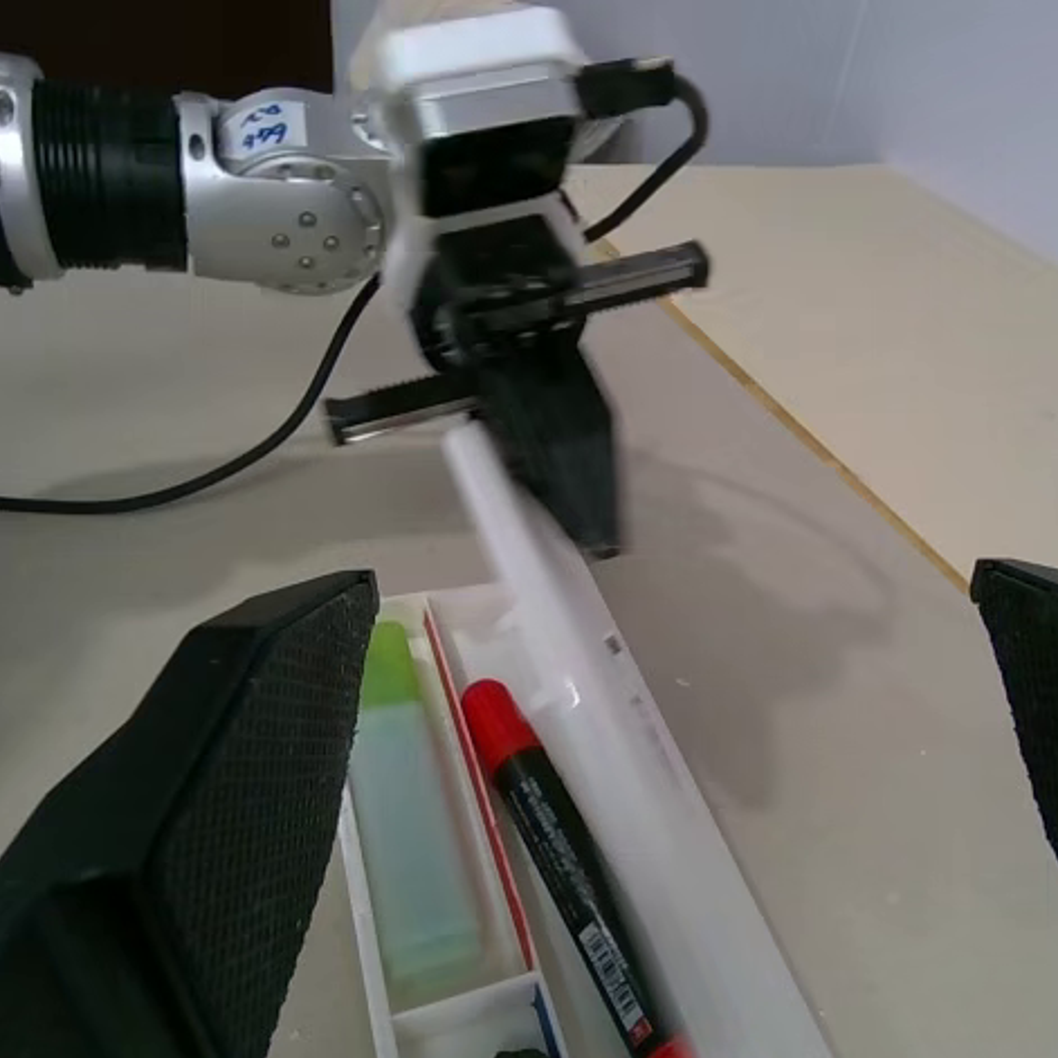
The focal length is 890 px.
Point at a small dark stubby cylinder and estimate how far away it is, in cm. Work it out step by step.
Position in the image: (108, 144)
Edges: (104, 89), (114, 266)
Apparent span = √((114 - 104)² + (266 - 89)²) = 177 px
True span ≈ 5.2 cm
Depth = focal length × true span / apparent span = 890 × 5.2 / 177 = 26.1 cm
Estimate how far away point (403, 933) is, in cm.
23.0
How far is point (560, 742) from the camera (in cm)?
26.3
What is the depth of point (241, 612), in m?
0.083
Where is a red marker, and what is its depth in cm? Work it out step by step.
Position in the image: (553, 830)
Edges: (550, 895), (602, 868)
Apparent span = √((602 - 550)² + (895 - 868)²) = 59 px
True span ≈ 1.6 cm
Depth = focal length × true span / apparent span = 890 × 1.6 / 59 = 24.1 cm
